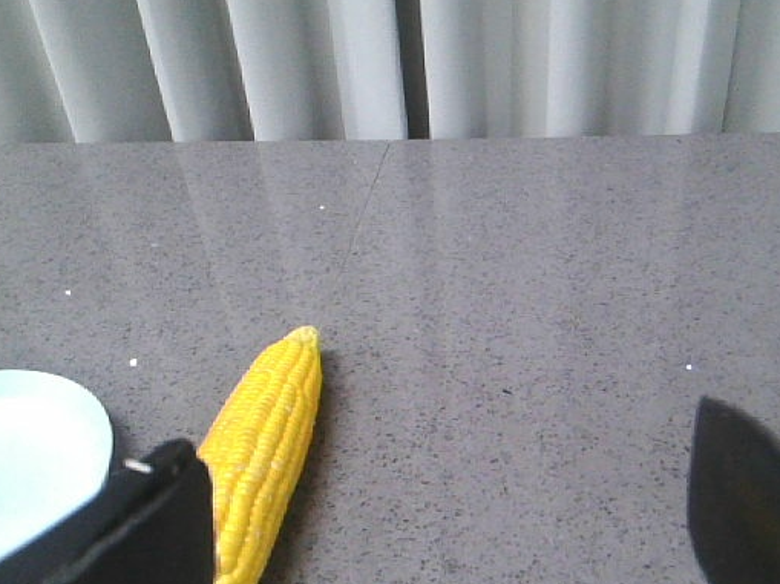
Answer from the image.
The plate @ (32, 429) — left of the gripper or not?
Yep
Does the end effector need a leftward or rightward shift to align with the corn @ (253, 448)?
left
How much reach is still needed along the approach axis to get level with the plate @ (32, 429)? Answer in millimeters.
261
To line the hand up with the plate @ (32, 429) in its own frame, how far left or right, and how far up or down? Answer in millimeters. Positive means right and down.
(-227, 151)
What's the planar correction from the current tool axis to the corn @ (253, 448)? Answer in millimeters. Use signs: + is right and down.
(-88, 118)
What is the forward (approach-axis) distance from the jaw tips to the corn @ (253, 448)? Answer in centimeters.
19.2
